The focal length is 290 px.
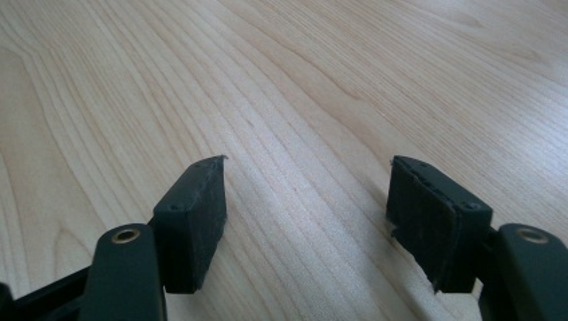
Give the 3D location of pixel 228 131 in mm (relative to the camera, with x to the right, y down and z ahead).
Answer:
(-24, -12, 126)

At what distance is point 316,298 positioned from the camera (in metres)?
0.093

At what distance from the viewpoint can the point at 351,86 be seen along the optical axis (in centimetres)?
13.9

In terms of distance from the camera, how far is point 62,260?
3.88 inches

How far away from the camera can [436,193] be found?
0.070 metres

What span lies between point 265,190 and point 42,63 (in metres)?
0.136

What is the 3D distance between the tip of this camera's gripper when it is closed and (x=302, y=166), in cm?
0.6

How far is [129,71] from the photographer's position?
5.69 inches

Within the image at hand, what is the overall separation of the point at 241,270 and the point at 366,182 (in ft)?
0.185

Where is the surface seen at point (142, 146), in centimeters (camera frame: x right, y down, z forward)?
(-5.9, -0.6, 12.2)

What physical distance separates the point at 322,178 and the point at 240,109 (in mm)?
50

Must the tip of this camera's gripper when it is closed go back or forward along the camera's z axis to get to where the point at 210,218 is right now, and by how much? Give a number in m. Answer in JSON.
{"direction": "back", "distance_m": 0.035}

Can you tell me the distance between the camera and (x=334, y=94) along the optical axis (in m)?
0.137

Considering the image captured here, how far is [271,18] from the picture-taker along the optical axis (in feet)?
0.546

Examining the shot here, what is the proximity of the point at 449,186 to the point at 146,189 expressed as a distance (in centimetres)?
10.2

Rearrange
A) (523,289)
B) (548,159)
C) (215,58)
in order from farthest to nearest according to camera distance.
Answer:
(215,58) → (548,159) → (523,289)

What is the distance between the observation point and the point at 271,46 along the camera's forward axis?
154mm

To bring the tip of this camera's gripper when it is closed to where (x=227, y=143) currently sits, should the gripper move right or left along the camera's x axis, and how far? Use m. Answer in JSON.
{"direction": "left", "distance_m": 0.032}

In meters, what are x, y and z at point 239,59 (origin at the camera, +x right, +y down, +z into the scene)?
(-0.023, -0.052, 0.149)

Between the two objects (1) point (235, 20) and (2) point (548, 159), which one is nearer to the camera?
(2) point (548, 159)

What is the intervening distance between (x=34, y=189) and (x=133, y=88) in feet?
0.191

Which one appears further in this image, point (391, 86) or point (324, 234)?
point (391, 86)

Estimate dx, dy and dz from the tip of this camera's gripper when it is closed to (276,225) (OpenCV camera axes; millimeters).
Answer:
(-11, 17, -8)

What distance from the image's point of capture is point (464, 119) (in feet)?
0.423

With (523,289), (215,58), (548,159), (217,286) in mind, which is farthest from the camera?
(215,58)

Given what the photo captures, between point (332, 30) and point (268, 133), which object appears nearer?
point (268, 133)

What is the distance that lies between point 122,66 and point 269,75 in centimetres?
7.5
